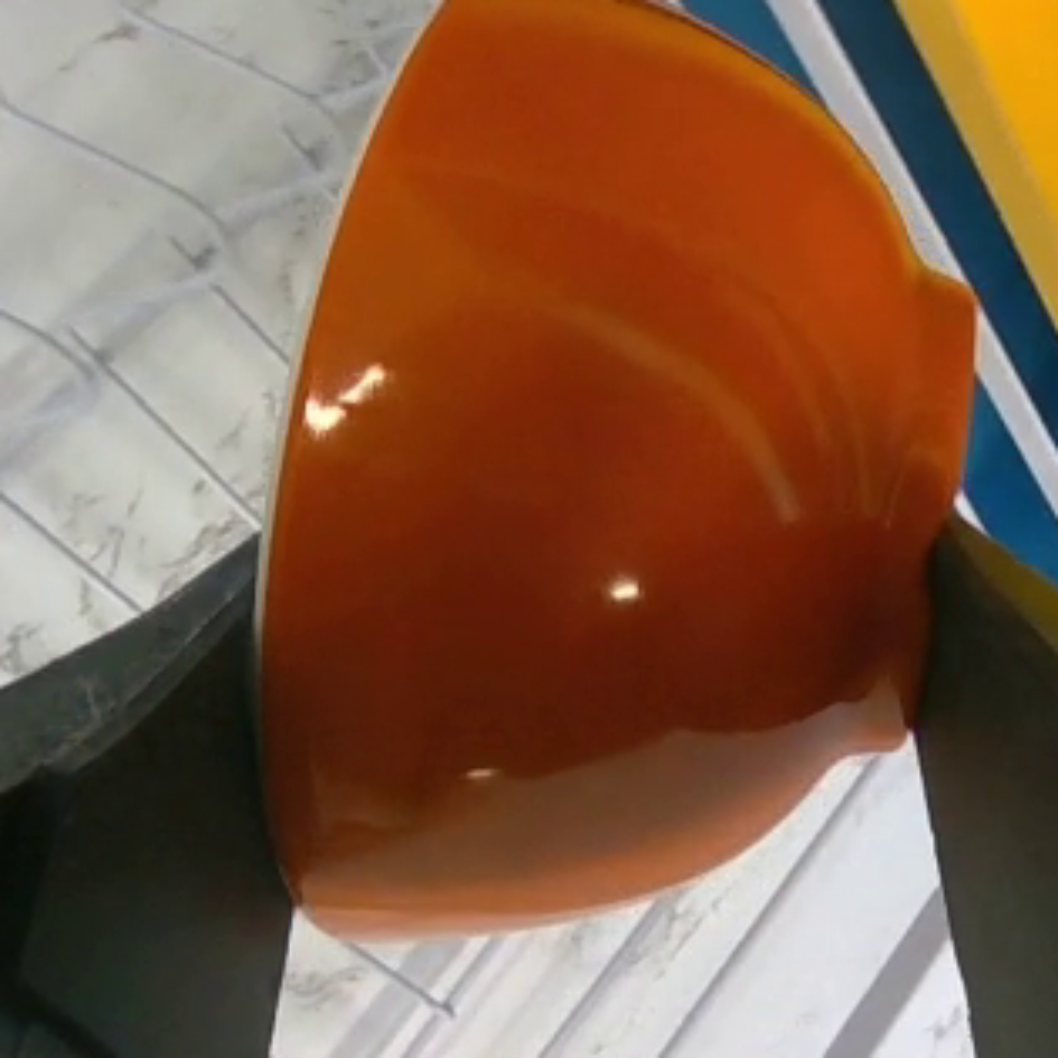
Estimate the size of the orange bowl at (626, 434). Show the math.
Physical span: about 8.9 cm
Edges: (524, 926), (708, 31)
Span in pixels = sqrt((708 - 524)^2 + (926 - 31)^2) = 914 px
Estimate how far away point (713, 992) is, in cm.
43.7
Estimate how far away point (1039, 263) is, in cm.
25.4
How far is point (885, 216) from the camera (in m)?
0.14
